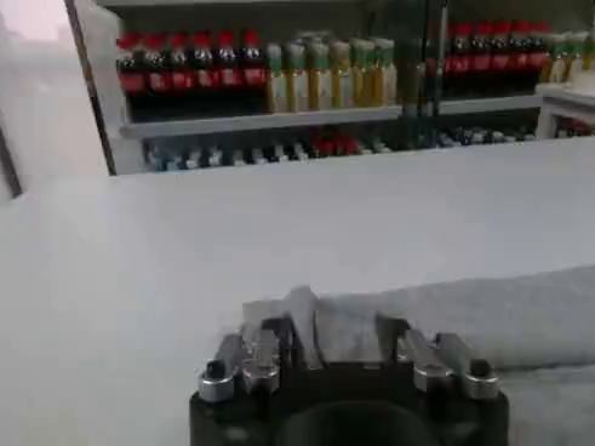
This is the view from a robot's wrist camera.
Prompt: Give me the direct distance from the surface at [239, 132] to the grey cloth at [554, 315]. (in cm) Digits only.
Response: 135.0

Prompt: Relative to the camera, is the grey cloth at [554, 315] nearer than the surface at [299, 33]?
Response: Yes.

Prompt: Determine the distance from the surface at [299, 33] to the surface at [219, 154]. (in cm) Digits only.
Response: 57.2

Prompt: Can you tell if the surface at [239, 132] is closer to the camera than the surface at [175, 212]?
Response: No.

Prompt: The surface at [551, 331] and the surface at [166, 314]: distance? (in cm) Digits only.
Response: 24.3

